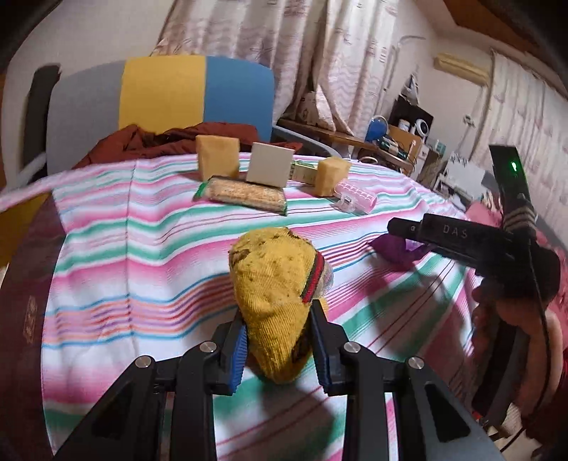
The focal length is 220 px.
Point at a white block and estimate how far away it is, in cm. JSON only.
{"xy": [271, 162], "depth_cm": 24.3}
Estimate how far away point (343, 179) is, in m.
0.33
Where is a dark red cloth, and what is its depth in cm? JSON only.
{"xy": [131, 143], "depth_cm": 43.9}
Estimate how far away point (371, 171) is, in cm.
59.8
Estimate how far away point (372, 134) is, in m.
1.73
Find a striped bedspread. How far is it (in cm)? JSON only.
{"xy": [141, 282], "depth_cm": 13.7}
